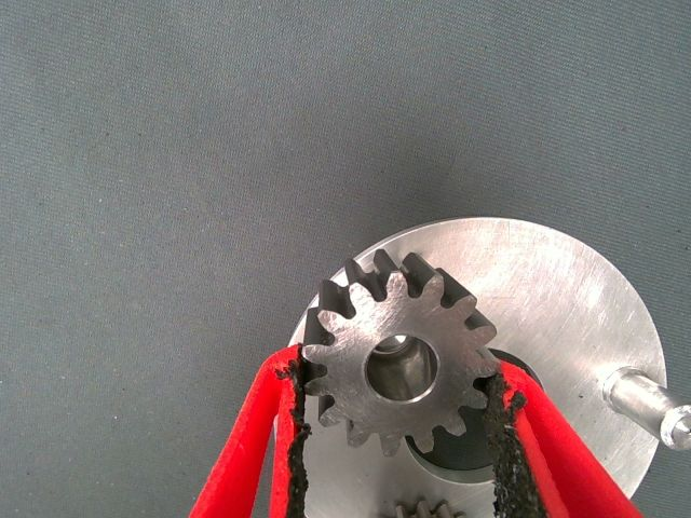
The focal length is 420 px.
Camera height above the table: 5.3 inches.
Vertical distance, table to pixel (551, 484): 3.1 inches.
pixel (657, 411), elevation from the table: 1.0 inches.
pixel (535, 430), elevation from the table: 2.7 inches.
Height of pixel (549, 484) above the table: 3.1 inches.
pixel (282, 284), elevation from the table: 0.0 inches.
